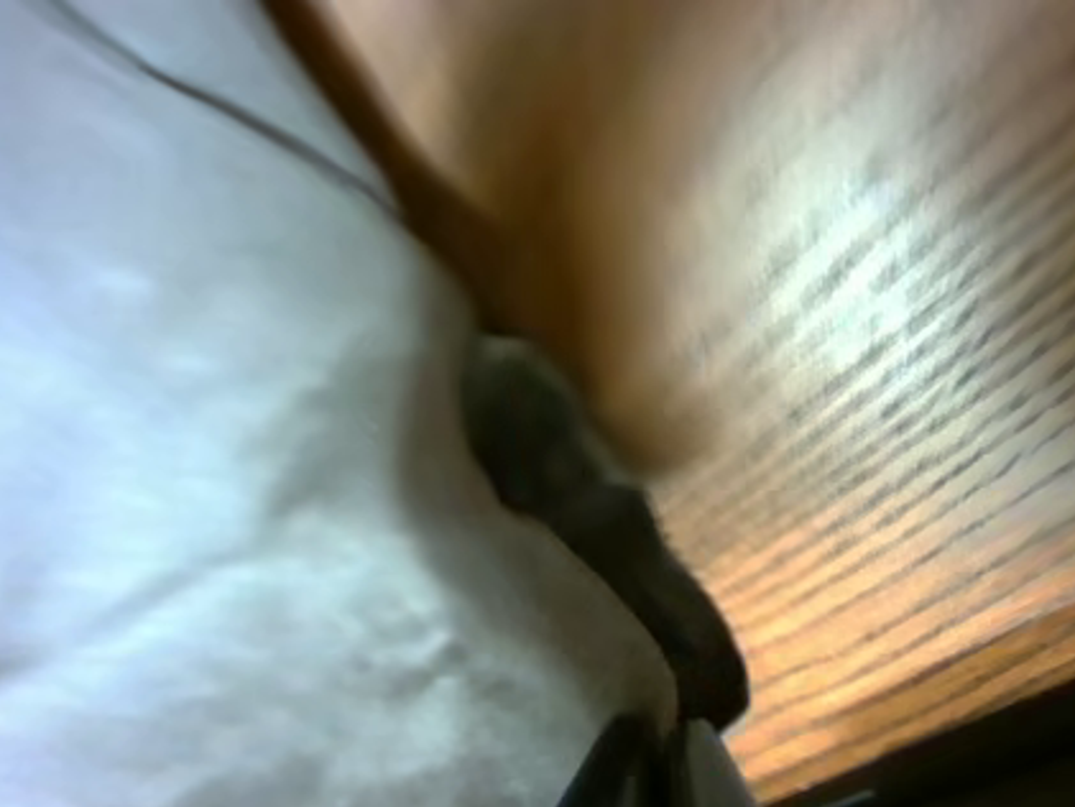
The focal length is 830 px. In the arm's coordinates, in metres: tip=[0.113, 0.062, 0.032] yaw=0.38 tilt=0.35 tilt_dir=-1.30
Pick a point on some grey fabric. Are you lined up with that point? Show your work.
Grey fabric: pixel (241, 675)
Going straight down, the gripper lands at: (668, 488)
Gap right in the image ≈ -0.079 m
Gap up in the image ≈ -0.046 m
Image right, in the arm's axes = (cos(yaw), sin(yaw)) = (cos(0.38), sin(0.38)) = (0.929, 0.371)
Image up, in the arm's axes = (-sin(yaw), cos(yaw)) = (-0.371, 0.929)
Move = gap right × image right + gap up × image up = -0.079 × (0.929, 0.371) + (-0.046) × (-0.371, 0.929) = (-0.056, -0.072) m
Target = tip + move = (0.113, 0.062) + (-0.056, -0.072) = (0.057, -0.010) m
Length of the move = √((-0.056)² + (-0.072)²) = 0.091 m
Lined up (within 0.02 m)? 0.091 ≥ 0.02, so no
